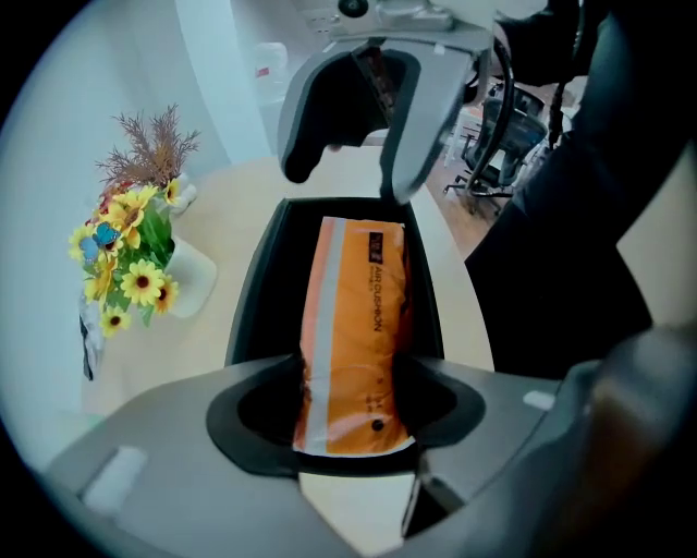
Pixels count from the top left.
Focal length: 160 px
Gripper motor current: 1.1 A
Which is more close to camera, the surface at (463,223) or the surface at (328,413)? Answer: the surface at (328,413)
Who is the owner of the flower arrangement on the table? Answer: The photograph does not show who owns the flower arrangement, so this cannot be determined.
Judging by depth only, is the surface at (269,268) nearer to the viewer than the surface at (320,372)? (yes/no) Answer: no
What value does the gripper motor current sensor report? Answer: The gripper motor current sensor reports 1.1 A.
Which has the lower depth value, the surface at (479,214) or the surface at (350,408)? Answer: the surface at (350,408)
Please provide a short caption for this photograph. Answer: Robotic gripper holding an orange package over a table
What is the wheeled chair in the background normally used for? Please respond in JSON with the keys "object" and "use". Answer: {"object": "wheeled chair", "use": "sitting, typically at a desk"}
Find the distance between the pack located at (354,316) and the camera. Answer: 100 mm
